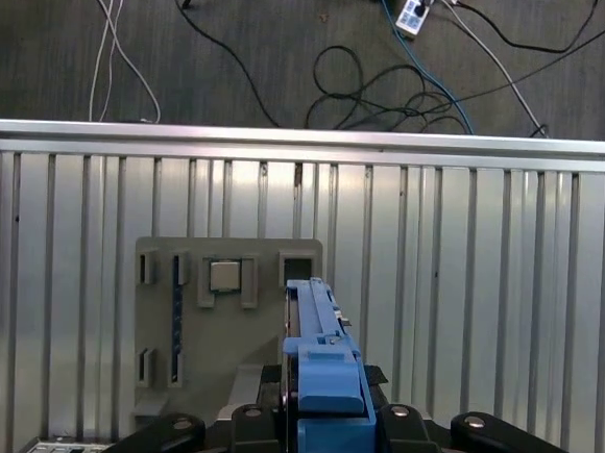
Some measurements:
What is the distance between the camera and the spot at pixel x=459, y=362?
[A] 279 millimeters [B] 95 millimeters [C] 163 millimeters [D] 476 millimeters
D
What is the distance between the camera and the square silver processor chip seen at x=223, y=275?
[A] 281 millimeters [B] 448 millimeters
B
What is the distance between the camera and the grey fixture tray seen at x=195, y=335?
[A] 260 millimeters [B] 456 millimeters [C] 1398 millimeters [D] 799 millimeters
B
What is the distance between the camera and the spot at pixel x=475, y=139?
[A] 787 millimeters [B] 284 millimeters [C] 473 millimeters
C
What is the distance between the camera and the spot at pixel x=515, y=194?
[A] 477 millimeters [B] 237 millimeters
A
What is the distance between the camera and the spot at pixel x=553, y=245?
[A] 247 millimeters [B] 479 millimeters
B
